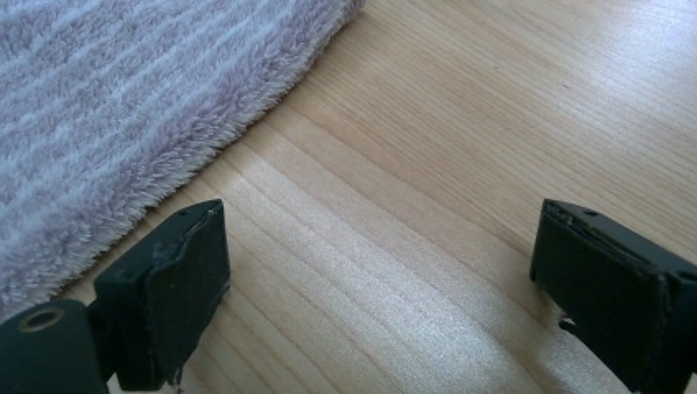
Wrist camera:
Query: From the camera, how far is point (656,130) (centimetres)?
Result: 12.5 centimetres
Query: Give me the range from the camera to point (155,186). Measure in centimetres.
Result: 11.0 centimetres
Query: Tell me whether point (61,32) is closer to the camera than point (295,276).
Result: No
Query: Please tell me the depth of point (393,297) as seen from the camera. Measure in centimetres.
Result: 9.9 centimetres
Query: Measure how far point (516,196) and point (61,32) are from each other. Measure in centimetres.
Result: 16.8 centimetres
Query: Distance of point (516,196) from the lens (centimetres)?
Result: 11.3 centimetres
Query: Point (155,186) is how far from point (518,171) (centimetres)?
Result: 11.6 centimetres
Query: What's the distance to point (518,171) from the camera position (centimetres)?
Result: 11.7 centimetres
